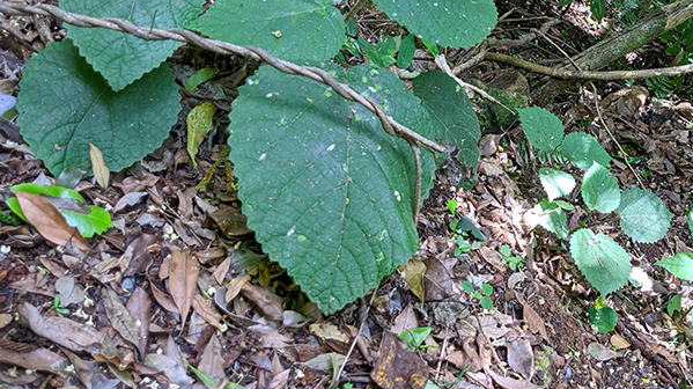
[request] In this image, is the young stinging tree plant seen at column 275, row 10 over 200 cm away from the camera? True or false?
[reply] false
[request] For the brown leaf fragment seen at column 60, row 330 and pixel column 156, row 180, which is farther from the camera?
[reply] pixel column 156, row 180
[request] what depth is pixel column 240, row 349 at
[reply] around 73.2 cm
[request] Depth of the large green leaf seen at column 327, row 178 from the viewer?
[reply] around 74.2 cm
[request] Guess how far pixel column 234, row 247 is from the lens.
[reply] around 79.7 cm
[request] Is pixel column 58, row 226 at less than 31 cm from the camera? True or false?
[reply] false
